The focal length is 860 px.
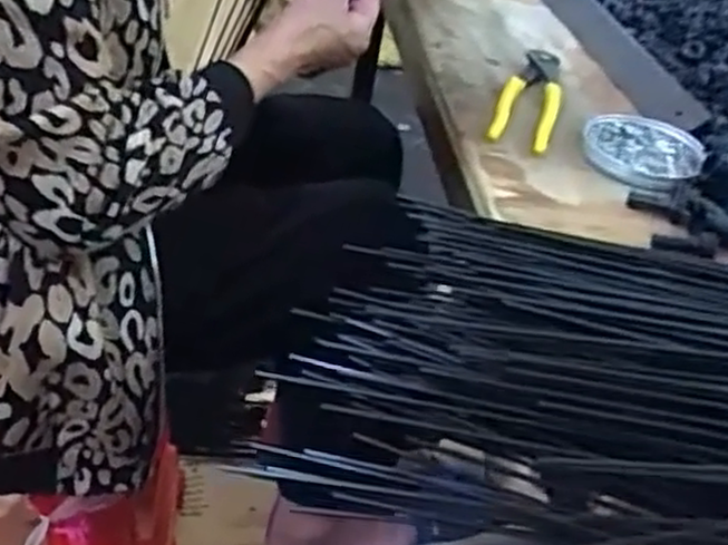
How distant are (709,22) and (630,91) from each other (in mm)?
131

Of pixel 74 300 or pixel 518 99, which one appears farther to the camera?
pixel 518 99

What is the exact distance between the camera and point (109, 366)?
2.102ft

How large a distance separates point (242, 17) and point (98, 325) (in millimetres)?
428

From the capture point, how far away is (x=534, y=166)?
2.035ft

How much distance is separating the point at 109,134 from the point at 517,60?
0.370 metres

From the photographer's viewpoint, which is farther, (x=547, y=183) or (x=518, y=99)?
(x=518, y=99)

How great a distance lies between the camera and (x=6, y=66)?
489 millimetres

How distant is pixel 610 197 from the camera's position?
0.598 m

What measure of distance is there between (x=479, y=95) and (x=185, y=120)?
24.8cm

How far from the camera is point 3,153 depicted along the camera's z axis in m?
0.512

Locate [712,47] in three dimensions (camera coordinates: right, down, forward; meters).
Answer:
(0.310, -0.200, 0.784)

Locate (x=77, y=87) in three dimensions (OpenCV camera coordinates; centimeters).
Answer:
(-17.5, -11.3, 52.0)

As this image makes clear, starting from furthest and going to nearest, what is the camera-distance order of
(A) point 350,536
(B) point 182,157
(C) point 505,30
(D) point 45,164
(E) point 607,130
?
1. (A) point 350,536
2. (C) point 505,30
3. (E) point 607,130
4. (B) point 182,157
5. (D) point 45,164

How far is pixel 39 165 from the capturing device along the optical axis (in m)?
0.525

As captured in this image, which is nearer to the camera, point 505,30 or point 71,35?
point 71,35

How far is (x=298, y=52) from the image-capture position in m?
0.692

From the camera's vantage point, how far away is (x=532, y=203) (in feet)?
1.902

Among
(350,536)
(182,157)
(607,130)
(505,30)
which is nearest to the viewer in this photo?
(182,157)

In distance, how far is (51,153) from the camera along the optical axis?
0.523 m

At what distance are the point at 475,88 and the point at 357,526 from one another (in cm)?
49.1

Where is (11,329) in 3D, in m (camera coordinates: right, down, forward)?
(-0.250, 0.040, 0.602)

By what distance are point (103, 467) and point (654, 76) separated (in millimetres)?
569
